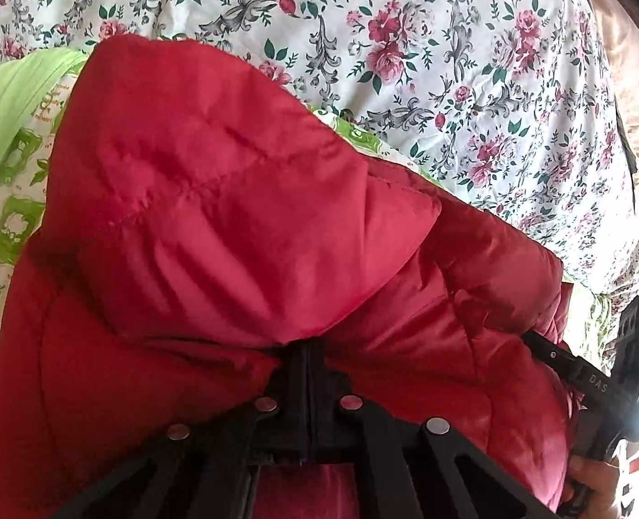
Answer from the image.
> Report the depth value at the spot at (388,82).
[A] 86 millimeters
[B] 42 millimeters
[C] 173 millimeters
C
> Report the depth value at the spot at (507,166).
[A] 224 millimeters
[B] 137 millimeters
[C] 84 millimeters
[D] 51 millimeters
A
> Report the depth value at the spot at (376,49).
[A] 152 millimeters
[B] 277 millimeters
A
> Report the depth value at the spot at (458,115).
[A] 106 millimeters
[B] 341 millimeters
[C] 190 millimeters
C
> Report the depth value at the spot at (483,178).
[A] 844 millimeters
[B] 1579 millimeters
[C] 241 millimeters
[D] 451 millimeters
C
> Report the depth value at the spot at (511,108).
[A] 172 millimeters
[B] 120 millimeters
A
